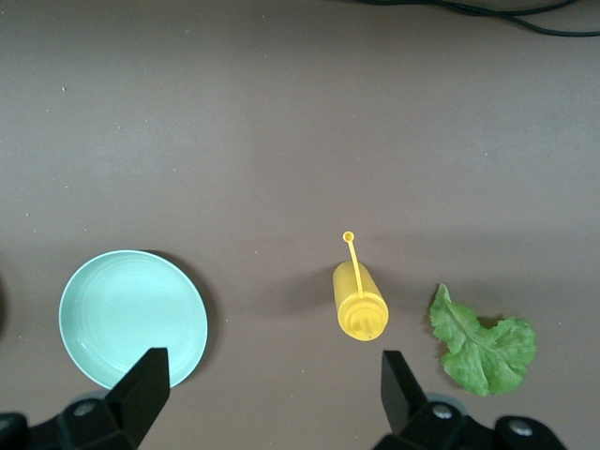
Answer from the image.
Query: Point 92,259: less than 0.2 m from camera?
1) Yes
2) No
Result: 2
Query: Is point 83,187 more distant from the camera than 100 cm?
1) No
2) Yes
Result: 1
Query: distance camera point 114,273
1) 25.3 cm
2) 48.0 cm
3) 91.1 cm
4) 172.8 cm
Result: 2
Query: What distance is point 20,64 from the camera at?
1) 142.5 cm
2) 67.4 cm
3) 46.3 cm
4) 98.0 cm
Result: 3
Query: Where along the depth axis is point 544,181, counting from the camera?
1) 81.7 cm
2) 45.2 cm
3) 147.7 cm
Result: 2
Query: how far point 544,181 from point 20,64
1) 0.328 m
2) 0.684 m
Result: 2
